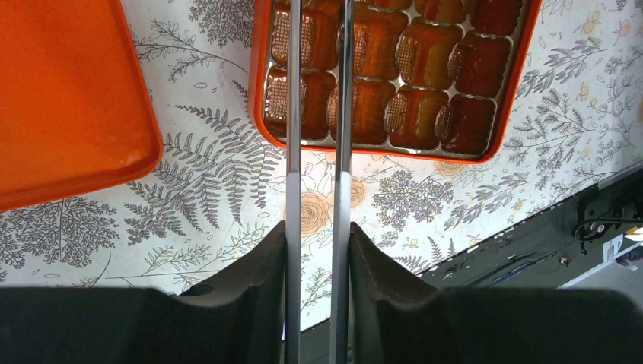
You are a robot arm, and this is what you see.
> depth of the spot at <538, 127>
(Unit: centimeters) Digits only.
32.7
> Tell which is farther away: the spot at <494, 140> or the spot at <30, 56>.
spot at <494, 140>
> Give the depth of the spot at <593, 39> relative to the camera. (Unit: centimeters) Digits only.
31.5
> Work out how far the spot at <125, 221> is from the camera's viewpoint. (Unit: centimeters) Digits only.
24.1
